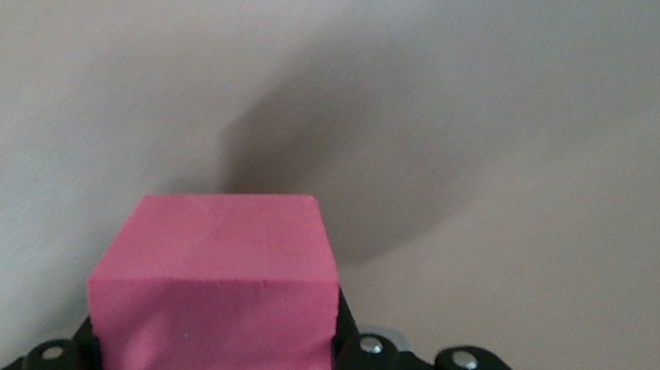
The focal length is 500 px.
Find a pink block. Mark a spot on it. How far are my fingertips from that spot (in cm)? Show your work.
Where the fingertips would meet: at (225, 294), depth ≈ 16.4 cm
Pink block: at (212, 288), depth ≈ 11.3 cm
Forward = object depth − fingertip depth = 11.3 − 16.4 = -5.1 cm
Right of the fingertips ≈ 0.1 cm
Down from the fingertips ≈ -2.0 cm
Total distance = √(forward² + right² + down²) = √((-5.1)² + 0.1² + (-2.0)²) = 5.5 cm
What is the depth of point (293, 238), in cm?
13.7
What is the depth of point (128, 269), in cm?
11.8
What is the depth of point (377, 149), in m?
0.207
